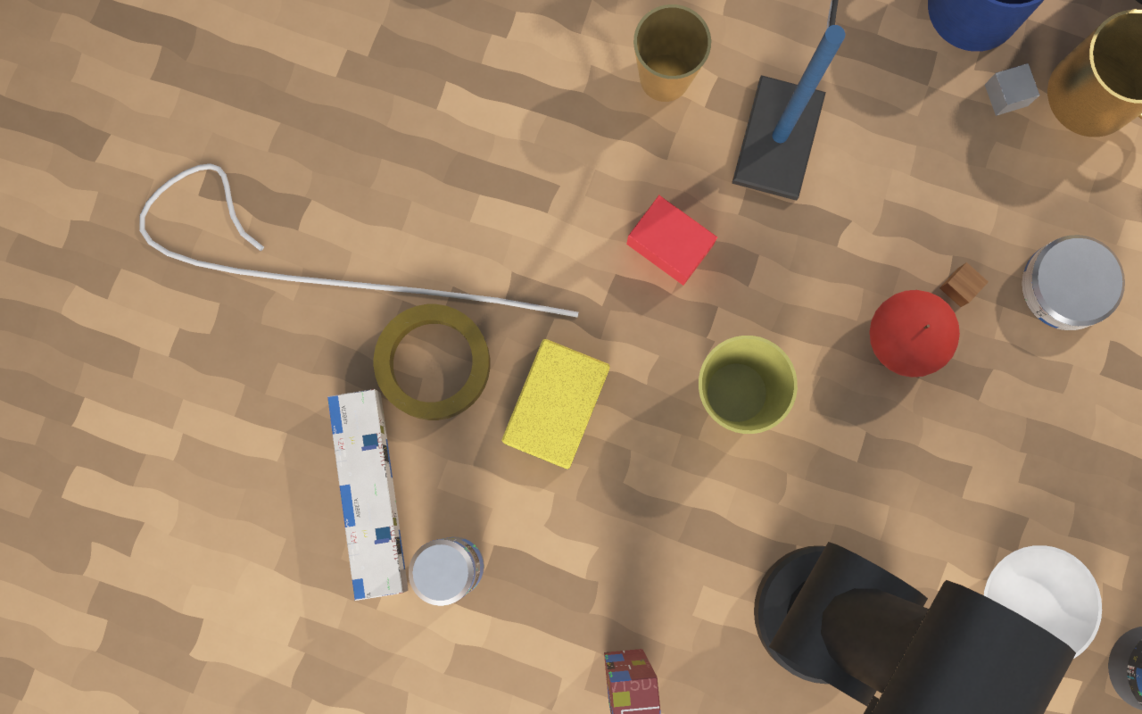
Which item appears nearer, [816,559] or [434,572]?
[434,572]

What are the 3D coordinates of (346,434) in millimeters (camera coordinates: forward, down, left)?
(1135, 69, 201)

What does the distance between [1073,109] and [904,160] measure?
0.158m

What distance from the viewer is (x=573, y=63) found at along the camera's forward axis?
1.218m

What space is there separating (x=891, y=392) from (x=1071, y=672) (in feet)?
0.978

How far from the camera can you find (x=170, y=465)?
3.840 feet

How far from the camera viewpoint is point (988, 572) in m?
1.157

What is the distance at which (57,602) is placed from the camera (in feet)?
3.790

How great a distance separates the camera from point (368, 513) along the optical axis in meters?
1.126

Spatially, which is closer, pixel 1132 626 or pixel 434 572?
pixel 434 572

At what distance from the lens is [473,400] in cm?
115.8

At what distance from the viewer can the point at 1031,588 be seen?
1151mm

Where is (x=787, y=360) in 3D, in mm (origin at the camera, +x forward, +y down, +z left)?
(1102, 3, -188)

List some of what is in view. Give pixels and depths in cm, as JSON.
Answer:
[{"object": "cup", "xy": [670, 50], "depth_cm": 120.5}, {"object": "sponge", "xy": [556, 403], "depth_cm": 115.1}]

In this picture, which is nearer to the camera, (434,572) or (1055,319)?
(434,572)

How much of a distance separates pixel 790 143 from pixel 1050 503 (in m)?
0.410

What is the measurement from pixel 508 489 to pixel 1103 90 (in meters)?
0.638

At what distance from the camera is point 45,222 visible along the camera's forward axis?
1199 millimetres
